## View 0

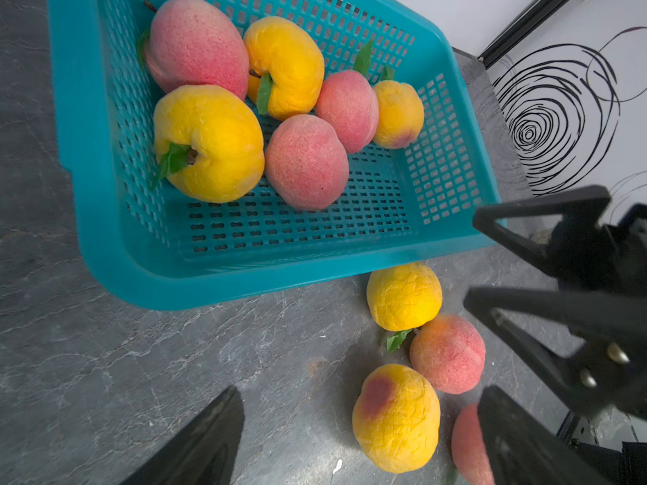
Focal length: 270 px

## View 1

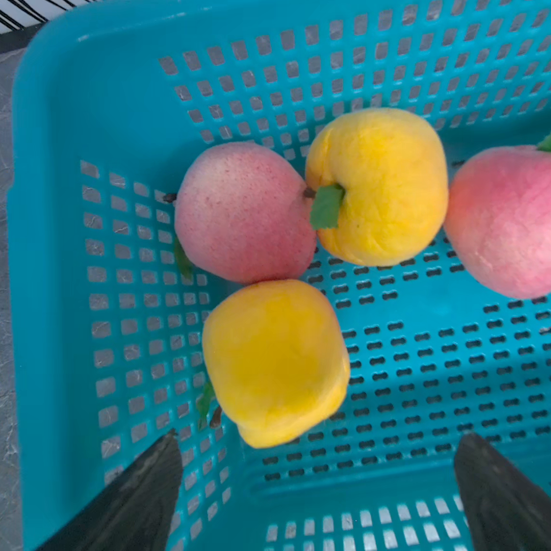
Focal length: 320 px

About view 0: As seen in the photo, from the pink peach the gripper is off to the right.
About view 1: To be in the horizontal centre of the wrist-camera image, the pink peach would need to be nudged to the left.
